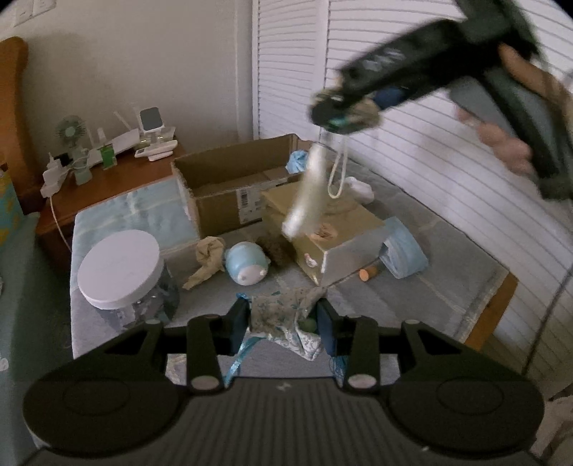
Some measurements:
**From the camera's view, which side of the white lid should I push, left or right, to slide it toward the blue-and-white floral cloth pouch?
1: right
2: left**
2

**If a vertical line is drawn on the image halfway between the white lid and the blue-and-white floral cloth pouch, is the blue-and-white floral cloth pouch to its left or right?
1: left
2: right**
2

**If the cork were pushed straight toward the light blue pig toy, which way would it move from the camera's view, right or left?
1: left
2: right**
1

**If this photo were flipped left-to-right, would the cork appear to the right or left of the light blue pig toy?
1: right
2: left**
2

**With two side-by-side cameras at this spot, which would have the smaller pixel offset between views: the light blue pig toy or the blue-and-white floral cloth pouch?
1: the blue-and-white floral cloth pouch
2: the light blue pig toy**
2

